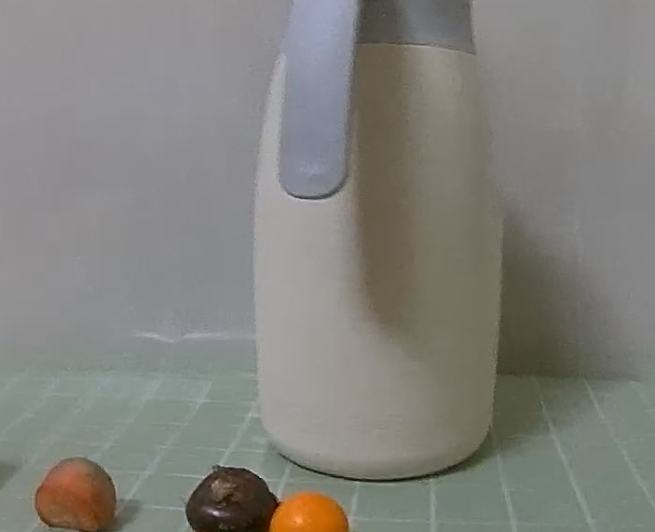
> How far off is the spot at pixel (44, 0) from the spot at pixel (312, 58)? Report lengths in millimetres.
375 millimetres
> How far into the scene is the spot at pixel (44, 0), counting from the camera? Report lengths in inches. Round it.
20 inches
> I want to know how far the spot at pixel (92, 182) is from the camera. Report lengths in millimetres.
535 millimetres
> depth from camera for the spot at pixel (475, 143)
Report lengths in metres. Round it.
0.32 metres
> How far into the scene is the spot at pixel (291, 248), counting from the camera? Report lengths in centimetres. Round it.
32 centimetres
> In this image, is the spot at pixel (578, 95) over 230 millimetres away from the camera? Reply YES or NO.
YES
